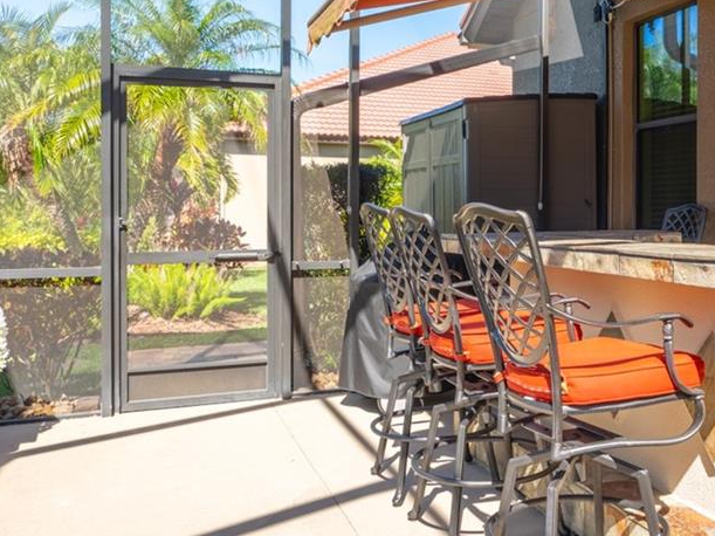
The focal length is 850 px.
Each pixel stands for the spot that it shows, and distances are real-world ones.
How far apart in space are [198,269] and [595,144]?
113 inches

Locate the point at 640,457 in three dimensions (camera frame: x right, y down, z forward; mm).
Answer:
(1062, 711, 3096)

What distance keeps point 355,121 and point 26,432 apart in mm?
2738

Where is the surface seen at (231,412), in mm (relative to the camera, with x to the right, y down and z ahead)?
(-726, 886, 5740)

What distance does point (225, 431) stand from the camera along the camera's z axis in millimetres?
5260

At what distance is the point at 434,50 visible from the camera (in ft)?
22.6

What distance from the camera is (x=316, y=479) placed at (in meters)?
4.18

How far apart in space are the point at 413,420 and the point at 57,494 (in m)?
1.84

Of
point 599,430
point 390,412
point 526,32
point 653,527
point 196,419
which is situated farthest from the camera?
point 526,32

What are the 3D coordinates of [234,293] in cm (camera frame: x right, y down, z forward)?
(-75, 15, 603)

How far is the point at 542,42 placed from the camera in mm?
5554

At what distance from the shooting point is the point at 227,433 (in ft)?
17.1

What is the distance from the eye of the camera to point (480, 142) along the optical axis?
228 inches

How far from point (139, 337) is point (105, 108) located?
1.47 m

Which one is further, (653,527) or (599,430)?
(599,430)

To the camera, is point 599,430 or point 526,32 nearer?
point 599,430

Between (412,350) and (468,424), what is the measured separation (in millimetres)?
465

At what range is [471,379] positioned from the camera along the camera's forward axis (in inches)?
147

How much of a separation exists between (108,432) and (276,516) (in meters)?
2.05

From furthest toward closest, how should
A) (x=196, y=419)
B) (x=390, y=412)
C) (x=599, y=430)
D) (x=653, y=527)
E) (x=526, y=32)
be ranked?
1. (x=526, y=32)
2. (x=196, y=419)
3. (x=390, y=412)
4. (x=599, y=430)
5. (x=653, y=527)

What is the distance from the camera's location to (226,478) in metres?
4.33

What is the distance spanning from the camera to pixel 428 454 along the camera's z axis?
343 cm

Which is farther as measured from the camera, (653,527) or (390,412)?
(390,412)
